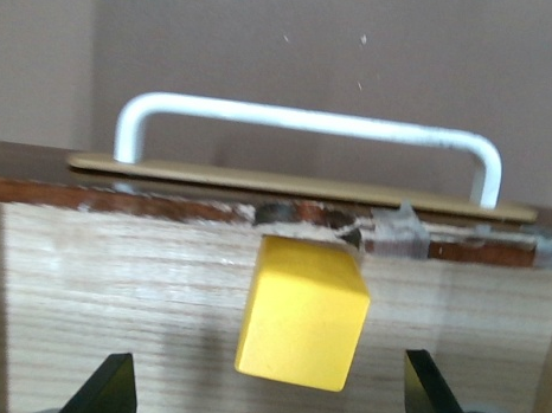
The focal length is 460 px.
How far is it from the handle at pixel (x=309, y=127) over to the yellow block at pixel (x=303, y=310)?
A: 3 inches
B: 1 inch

A: 3 inches

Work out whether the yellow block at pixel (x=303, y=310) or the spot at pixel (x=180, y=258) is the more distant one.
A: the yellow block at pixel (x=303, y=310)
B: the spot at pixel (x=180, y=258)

B: the spot at pixel (x=180, y=258)

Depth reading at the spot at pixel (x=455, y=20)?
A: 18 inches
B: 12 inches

B: 12 inches

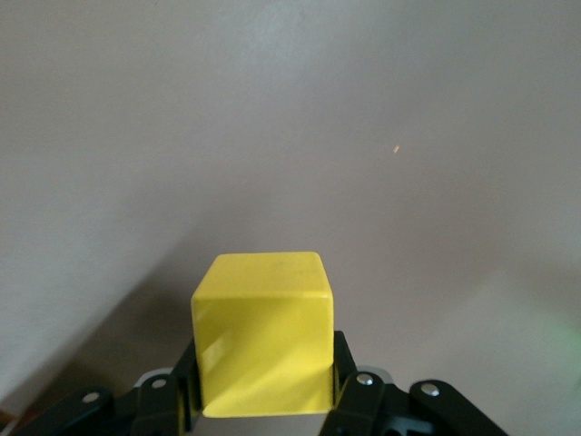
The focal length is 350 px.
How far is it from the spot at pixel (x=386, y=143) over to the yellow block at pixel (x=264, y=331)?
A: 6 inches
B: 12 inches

B: 12 inches

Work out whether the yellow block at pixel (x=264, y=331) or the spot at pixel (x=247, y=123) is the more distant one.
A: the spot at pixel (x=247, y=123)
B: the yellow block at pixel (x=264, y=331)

A: the spot at pixel (x=247, y=123)

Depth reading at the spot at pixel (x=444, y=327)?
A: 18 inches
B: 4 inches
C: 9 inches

A: 18 inches

